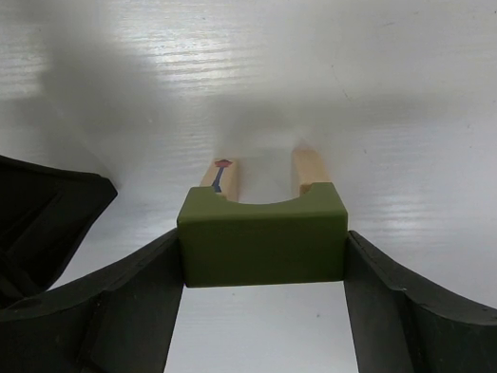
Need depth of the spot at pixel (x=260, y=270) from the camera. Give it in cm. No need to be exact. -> 14 cm
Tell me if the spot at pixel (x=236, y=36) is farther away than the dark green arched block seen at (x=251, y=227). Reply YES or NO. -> YES
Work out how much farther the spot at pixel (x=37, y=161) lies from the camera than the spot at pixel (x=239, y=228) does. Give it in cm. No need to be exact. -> 9 cm
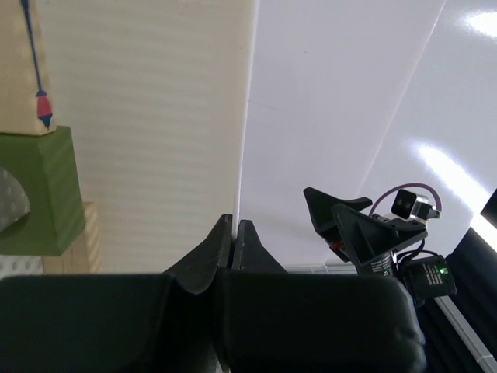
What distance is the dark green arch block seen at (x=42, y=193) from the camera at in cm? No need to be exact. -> 19 cm
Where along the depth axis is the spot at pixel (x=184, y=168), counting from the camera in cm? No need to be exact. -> 20 cm
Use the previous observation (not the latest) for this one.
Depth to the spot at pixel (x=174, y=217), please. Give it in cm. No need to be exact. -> 23 cm
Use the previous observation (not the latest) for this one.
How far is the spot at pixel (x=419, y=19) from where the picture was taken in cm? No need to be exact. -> 19 cm
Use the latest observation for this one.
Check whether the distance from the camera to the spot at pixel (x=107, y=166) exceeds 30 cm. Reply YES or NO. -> NO
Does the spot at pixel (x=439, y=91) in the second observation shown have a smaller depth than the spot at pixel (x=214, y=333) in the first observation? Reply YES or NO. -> NO
